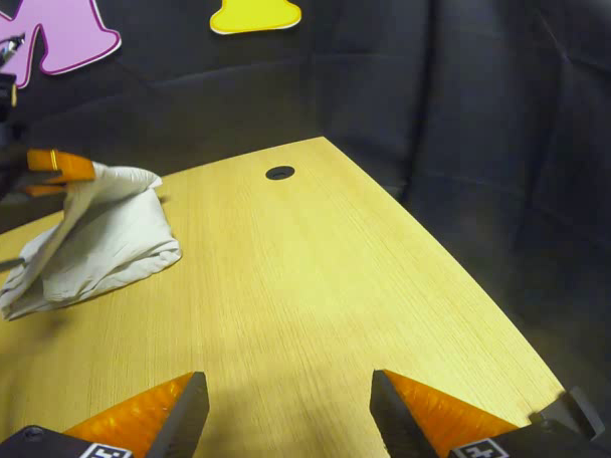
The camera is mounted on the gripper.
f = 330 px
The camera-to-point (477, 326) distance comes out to 27.2 cm.
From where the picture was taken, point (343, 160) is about 60.7 cm away.
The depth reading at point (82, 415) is 21.7 cm.
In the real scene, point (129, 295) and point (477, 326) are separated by 41.0 cm, point to point.
